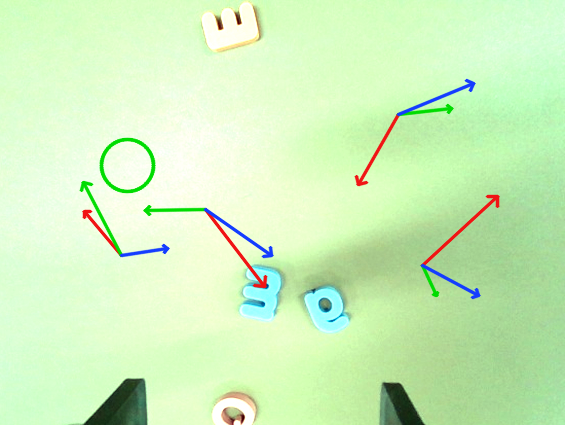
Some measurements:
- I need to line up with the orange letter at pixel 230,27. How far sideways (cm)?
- About 2.5 centimeters left.
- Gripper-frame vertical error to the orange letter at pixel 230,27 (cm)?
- 18.9 centimeters up in the wrist view.
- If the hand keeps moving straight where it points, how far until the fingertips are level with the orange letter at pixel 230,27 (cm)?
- Around 9.0 centimeters to go.
